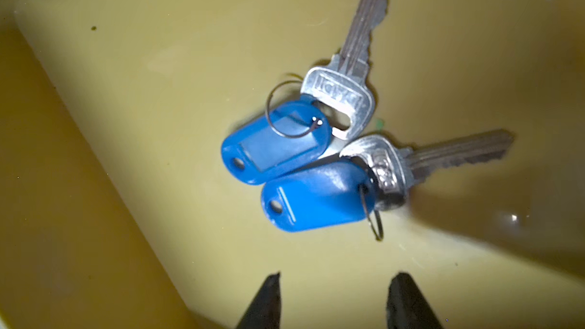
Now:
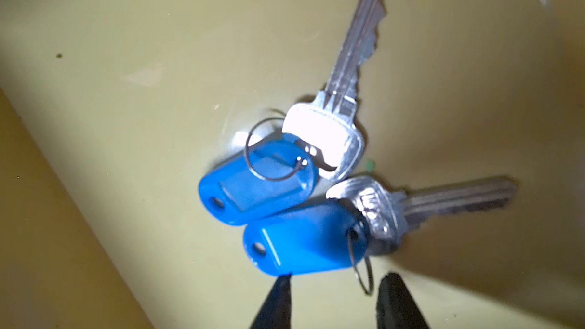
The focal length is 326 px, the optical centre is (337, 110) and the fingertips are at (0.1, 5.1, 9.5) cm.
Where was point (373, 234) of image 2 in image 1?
[382, 189]
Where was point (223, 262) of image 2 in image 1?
[241, 220]
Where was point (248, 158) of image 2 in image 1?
[269, 117]
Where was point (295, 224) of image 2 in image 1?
[310, 182]
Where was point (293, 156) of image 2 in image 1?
[309, 116]
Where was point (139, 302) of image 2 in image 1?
[161, 262]
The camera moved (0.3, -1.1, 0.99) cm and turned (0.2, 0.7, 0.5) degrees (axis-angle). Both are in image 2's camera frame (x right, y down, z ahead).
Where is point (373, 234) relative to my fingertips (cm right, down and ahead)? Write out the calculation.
In image 1: (382, 189)
Lens distortion: small
Without the rotation = (382, 189) rotated by (-0.2, -0.7, -0.5) degrees = (379, 190)
Parallax in y = 190 - 234 = -44 px
Pixels from centre = 190 - 110 = 80 px
Depth = (focal length × move down - pixels from centre × move ahead) / parallax = (326 × (-1.1) - 80 × 0.99) / (-44) = (-358.6 - 79.2) / (-44) = -437.8 / (-44) = 10.0 cm
Right of the camera ≈ 1.1 cm
Down from the camera ≈ 3.6 cm
From the fingertips = (right, down, depth) - fingertips = (1.1, 3.6, 10.0) - (0.1, 5.1, 9.5) = (1.0, -1.5, 0.5) cm
Between the fingers? maybe
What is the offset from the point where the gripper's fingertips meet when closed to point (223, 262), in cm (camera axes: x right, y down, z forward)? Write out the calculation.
In image 1: (241, 220)
Lens distortion: small
Without the rotation = (241, 220) rotated by (-0.2, -0.7, -0.5) degrees = (238, 223)
Parallax in y = 223 - 262 = -39 px
Pixels from centre = 223 - 110 = 113 px
Depth = (focal length × move down - pixels from centre × move ahead) / parallax = (326 × (-1.1) - 113 × 0.99) / (-39) = (-358.6 - 111.87) / (-39) = -470.47 / (-39) = 12.1 cm
Right of the camera ≈ -4.2 cm
Down from the camera ≈ 5.3 cm
From the fingertips = (right, down, depth) - fingertips = (-4.2, 5.3, 12.1) - (0.1, 5.1, 9.5) = (-4.3, 0.2, 2.6) cm
Between the fingers? no
